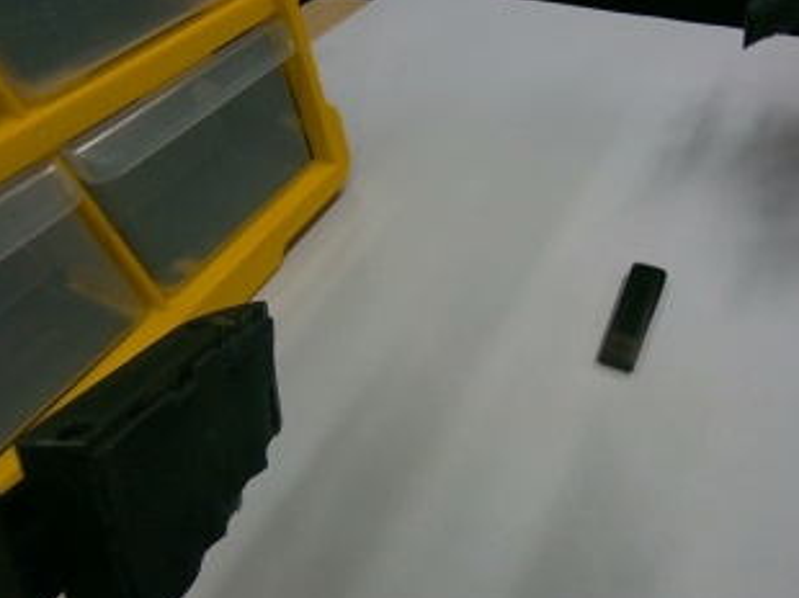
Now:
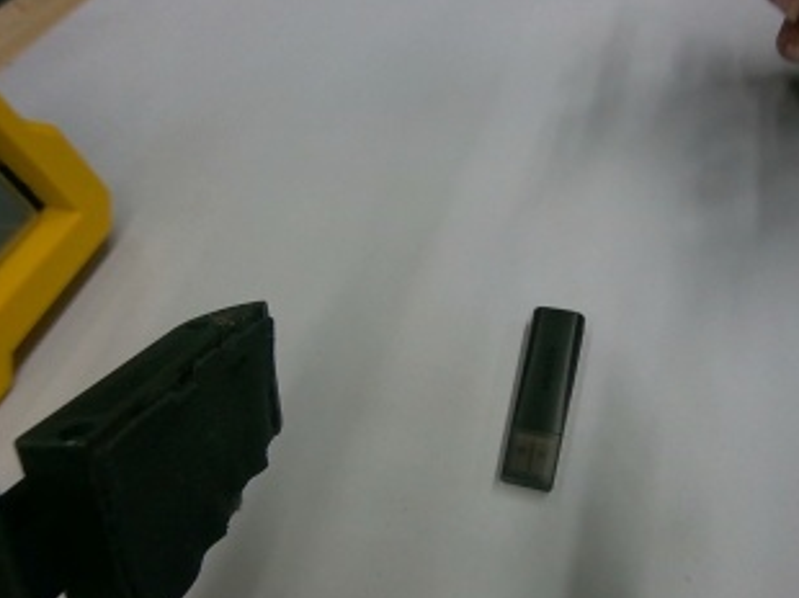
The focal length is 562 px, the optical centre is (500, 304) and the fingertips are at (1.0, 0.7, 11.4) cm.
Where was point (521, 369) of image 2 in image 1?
[619, 300]
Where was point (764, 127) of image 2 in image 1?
out of view
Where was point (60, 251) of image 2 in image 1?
[316, 192]
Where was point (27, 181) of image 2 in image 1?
[312, 140]
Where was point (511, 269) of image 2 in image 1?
[618, 238]
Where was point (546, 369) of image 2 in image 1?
[637, 300]
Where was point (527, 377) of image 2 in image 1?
[623, 305]
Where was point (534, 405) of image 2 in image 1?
[627, 319]
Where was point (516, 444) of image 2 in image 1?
[612, 340]
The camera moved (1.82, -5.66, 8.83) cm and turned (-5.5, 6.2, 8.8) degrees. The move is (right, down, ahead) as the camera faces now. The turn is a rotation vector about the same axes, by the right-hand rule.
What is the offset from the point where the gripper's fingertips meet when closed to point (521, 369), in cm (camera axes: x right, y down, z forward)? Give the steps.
Match in image 1: (619, 300)
Lens distortion: small
Corrected for the turn = (619, 300) rotated by (5.5, -6.2, -8.8) degrees = (551, 233)
Shift in y = 233 - 369 = -136 px
Pixels from centre = 233 - 304 = -71 px
Depth = (focal length · move down - pixels from centre · move ahead) / shift = (562 · (-5.66) - (-71) · 8.83) / (-136) = (-3180.92 - (-626.93)) / (-136) = -2553.99 / (-136) = 18.8 cm
Right of the camera = (x - centre x) · depth / focal length = (521 - 500) · 18.8 / 562 = 0.7 cm
Down from the camera = (y - centre y) · depth / focal length = (369 - 304) · 18.8 / 562 = 2.2 cm
From the fingertips = (right, down, depth) - fingertips = (0.7, 2.2, 18.8) - (1.0, 0.7, 11.4) = (-0.3, 1.5, 7.4) cm
If I closed now, would that point be between the fingertips? no
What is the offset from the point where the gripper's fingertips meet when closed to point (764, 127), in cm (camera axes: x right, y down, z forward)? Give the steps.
Match in image 1: out of view, so can't triangulate
Estimated depth ≈ 26.2 cm
Right of the camera = (x - centre x) · depth / focal length = (764 - 500) · 26.2 / 562 = 12.3 cm
Down from the camera = (y - centre y) · depth / focal length = (127 - 304) · 26.2 / 562 = -8.3 cm
From the fingertips = (right, down, depth) - fingertips = (12.3, -8.3, 26.2) - (1.0, 0.7, 11.4) = (11.3, -9.0, 14.8) cm
If I closed now, would that point be between the fingertips? no
